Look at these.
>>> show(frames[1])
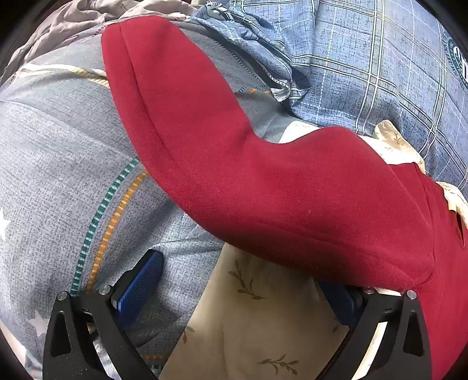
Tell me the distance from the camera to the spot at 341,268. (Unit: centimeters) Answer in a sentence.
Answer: In this image, the depth of the spot at 341,268 is roughly 7.5 cm.
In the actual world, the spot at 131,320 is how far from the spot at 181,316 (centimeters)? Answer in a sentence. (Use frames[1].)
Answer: The spot at 131,320 and the spot at 181,316 sit about 2.9 cm from each other.
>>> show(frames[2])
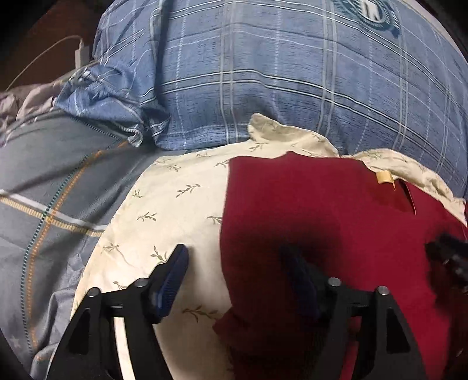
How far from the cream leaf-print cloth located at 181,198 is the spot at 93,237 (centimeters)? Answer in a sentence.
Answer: The spot at 93,237 and the cream leaf-print cloth located at 181,198 sit about 11.9 cm from each other.
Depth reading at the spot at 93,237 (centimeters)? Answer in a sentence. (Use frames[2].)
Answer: The distance from the camera to the spot at 93,237 is 15.9 cm.
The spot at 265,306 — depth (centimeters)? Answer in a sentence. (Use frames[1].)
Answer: Along the camera's viewing axis, the spot at 265,306 is 8.5 cm out.
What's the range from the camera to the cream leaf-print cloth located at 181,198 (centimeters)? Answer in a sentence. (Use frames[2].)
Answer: The scene depth at the cream leaf-print cloth located at 181,198 is 17.7 cm.
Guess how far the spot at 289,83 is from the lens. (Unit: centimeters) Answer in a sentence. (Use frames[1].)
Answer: Looking through the camera, the spot at 289,83 is about 25.0 cm away.
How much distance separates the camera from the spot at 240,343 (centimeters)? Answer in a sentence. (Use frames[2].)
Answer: The depth of the spot at 240,343 is 8.5 cm.
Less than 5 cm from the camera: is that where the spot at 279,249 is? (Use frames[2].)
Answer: No.
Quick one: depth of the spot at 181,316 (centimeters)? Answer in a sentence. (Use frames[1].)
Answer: The spot at 181,316 lies at roughly 8.1 cm from the camera.
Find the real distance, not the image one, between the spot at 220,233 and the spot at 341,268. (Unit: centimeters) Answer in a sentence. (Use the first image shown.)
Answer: Measured point to point, the spot at 220,233 and the spot at 341,268 are 6.6 cm apart.
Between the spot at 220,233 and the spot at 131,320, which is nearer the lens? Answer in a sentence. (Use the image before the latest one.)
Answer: Of the spot at 131,320 and the spot at 220,233, the camera is closer to the spot at 131,320.
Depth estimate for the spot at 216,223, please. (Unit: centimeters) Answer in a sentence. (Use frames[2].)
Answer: Seen from the camera, the spot at 216,223 lies at a depth of 15.2 cm.
